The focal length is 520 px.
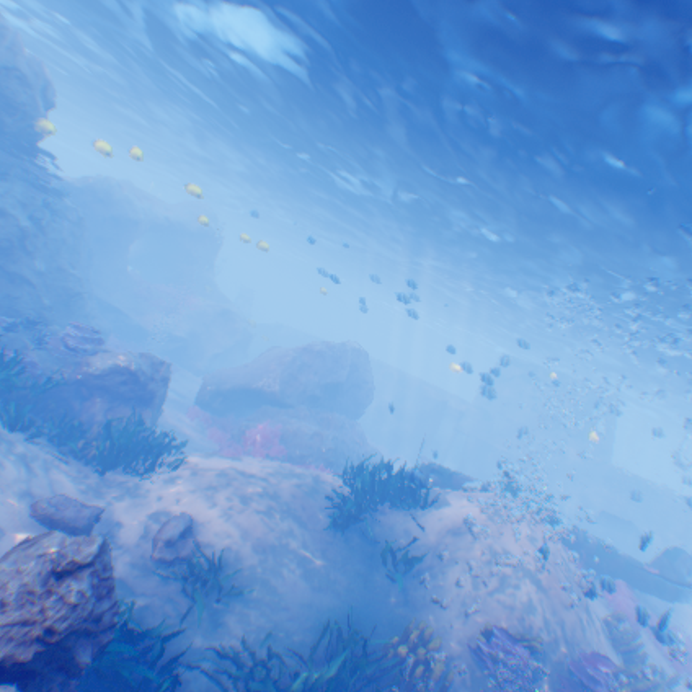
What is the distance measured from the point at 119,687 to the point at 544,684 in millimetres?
8057

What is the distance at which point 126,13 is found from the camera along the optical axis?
17.7 metres

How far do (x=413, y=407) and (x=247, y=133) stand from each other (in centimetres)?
2323

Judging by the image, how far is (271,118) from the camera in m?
21.0

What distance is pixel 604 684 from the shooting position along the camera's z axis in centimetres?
1088

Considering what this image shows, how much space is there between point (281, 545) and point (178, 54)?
1776 centimetres

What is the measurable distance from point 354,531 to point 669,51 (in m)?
11.8

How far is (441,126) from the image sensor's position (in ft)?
49.6

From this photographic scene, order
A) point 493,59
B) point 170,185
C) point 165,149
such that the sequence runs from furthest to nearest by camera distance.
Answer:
point 170,185, point 165,149, point 493,59

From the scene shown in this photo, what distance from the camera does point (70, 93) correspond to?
3380 centimetres

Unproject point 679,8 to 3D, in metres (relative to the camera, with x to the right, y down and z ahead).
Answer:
(5.38, -5.44, 7.86)

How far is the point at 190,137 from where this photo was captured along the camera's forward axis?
1197 inches

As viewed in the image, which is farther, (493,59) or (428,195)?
(428,195)

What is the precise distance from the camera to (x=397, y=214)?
25.9 metres

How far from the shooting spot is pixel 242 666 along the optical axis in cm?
870

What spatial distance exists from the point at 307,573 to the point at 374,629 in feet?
5.57

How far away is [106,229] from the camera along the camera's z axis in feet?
91.0

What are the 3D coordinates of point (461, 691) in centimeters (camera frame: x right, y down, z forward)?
(214, 632, 1018)

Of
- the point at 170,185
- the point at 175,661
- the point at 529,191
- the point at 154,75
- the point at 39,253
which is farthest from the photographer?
the point at 170,185

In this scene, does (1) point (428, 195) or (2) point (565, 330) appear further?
(2) point (565, 330)

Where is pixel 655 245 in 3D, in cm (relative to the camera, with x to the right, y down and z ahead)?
(985, -324, 1619)

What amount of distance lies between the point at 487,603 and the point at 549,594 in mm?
1601

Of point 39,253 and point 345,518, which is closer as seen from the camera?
point 345,518
